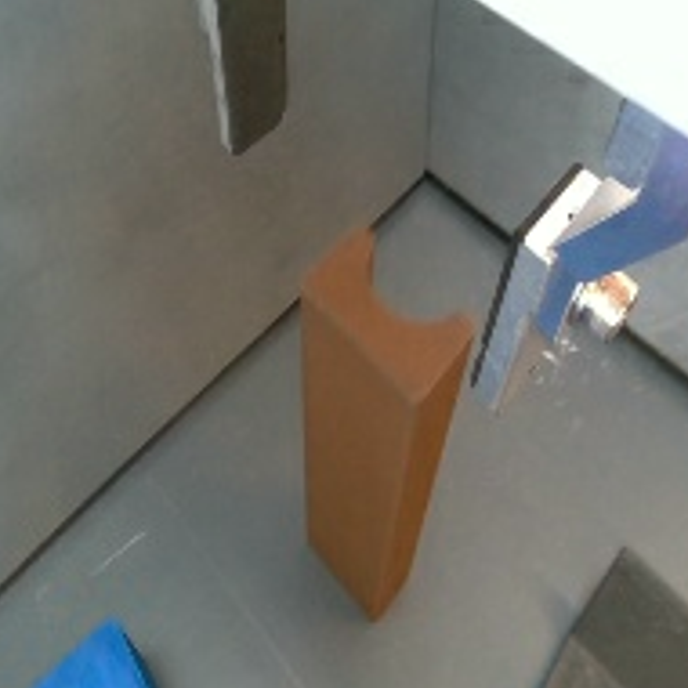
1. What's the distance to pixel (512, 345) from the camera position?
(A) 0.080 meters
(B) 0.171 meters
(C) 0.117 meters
C
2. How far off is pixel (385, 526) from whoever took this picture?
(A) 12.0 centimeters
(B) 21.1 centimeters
B
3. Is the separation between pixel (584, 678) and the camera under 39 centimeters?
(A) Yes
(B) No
A
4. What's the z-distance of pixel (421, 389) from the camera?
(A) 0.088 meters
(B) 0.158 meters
B
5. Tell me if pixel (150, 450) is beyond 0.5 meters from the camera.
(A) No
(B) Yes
A
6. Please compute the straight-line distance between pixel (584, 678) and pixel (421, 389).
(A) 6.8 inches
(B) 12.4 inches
A
